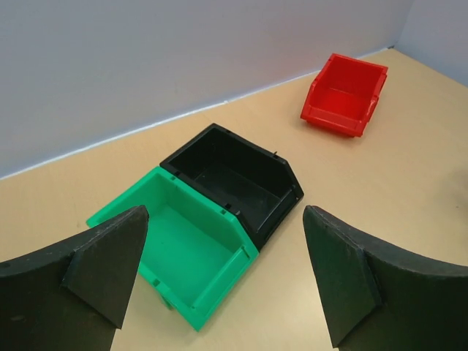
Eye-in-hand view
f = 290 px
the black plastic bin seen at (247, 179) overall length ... 18.0 cm
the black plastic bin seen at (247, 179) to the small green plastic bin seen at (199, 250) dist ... 14.8 cm
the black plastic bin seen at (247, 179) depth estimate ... 48.7 cm
